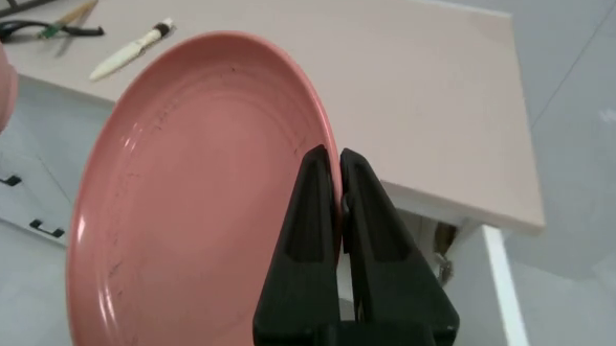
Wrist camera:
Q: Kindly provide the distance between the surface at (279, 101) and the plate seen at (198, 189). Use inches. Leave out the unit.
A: 2.3
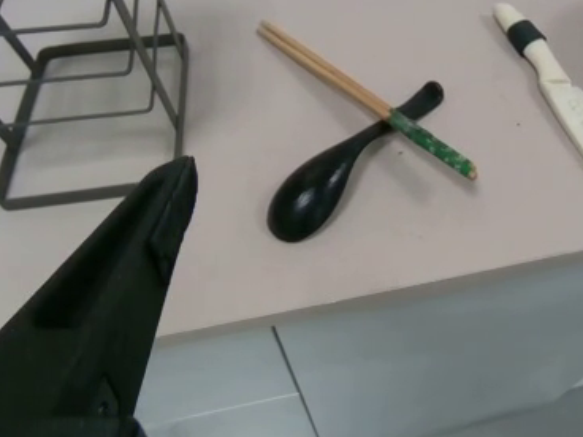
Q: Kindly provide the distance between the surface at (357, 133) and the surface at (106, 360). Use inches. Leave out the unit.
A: 10.4
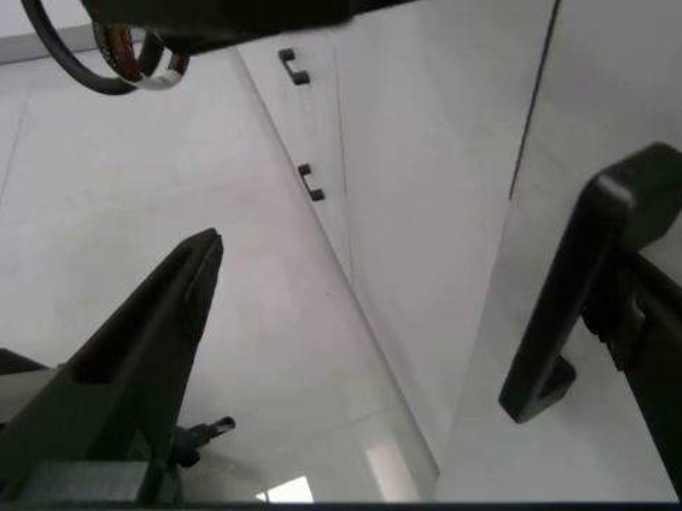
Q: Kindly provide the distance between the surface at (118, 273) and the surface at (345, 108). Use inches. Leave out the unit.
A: 27.3
